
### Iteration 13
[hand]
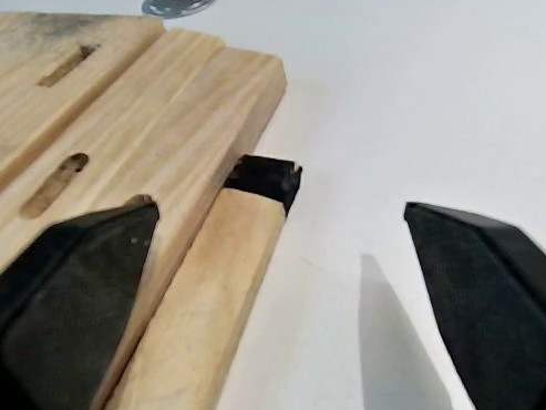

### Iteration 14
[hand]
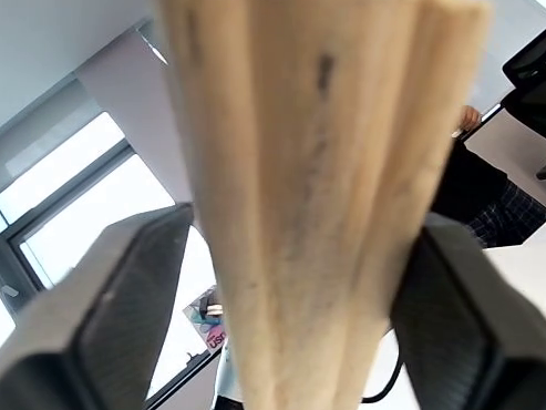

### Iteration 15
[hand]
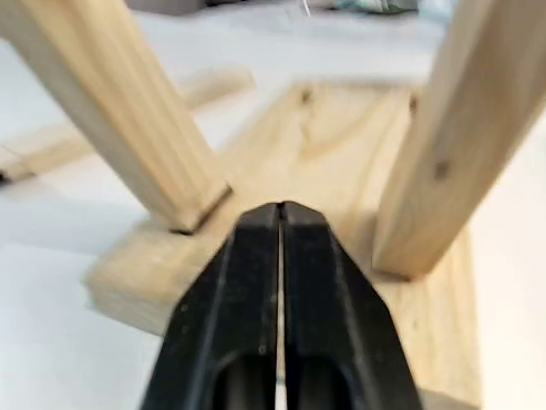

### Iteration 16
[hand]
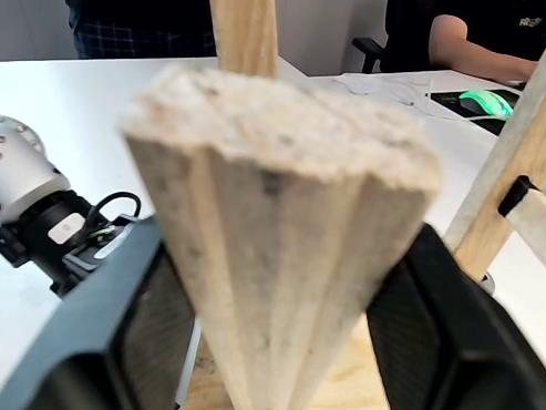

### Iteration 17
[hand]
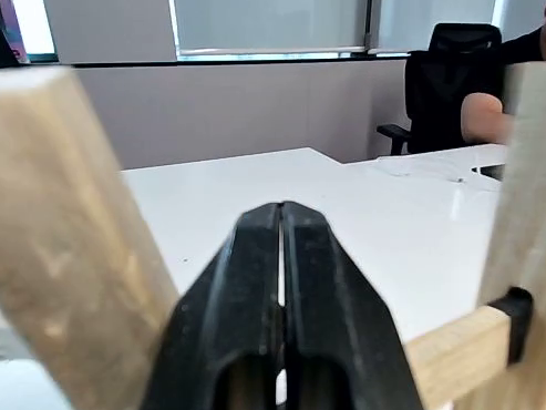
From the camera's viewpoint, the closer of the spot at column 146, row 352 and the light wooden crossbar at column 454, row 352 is the spot at column 146, row 352.
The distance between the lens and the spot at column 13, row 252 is 5.9 centimeters.
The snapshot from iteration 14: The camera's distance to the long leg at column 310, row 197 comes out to 6.4 centimeters.
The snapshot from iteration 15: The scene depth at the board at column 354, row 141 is 19.3 centimeters.
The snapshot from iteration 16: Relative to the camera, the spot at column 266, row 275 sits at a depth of 6.7 centimeters.
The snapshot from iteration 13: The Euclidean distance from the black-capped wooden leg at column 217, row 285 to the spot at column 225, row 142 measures 5.4 centimeters.
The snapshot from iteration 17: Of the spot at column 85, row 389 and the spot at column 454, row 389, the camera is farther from the spot at column 454, row 389.
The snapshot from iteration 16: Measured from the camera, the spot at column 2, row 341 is 23.9 centimeters away.
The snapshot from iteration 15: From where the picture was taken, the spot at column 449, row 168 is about 8.1 centimeters away.
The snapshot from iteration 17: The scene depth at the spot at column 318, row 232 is 7.7 centimeters.
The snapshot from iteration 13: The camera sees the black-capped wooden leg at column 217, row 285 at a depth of 10.5 centimeters.
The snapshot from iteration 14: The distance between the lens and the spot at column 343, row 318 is 8.3 centimeters.
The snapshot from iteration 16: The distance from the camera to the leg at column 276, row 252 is 6.2 centimeters.
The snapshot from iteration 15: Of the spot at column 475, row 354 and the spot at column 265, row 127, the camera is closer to the spot at column 475, row 354.
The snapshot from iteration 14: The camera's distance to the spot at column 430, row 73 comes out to 5.6 centimeters.
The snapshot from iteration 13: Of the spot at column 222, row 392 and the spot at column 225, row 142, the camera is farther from the spot at column 225, row 142.
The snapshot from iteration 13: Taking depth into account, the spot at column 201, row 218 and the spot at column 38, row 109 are 9.6 centimeters apart.
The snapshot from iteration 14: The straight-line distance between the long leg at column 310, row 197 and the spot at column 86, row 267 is 4.4 centimeters.
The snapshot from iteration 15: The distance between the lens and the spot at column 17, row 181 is 21.4 centimeters.
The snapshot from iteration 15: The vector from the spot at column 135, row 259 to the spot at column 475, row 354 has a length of 11.6 centimeters.
